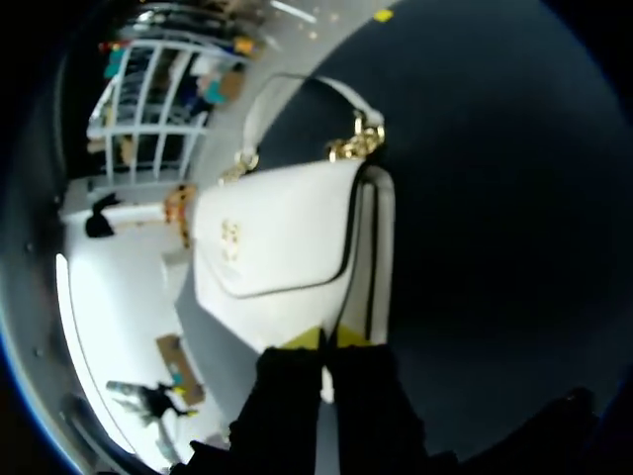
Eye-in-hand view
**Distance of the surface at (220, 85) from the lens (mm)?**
1417

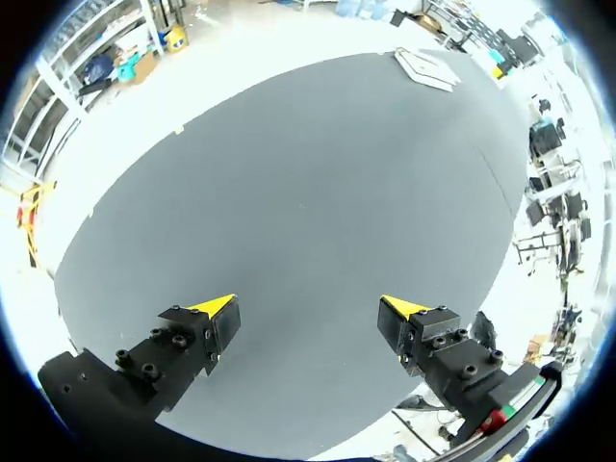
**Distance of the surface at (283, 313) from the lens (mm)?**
273

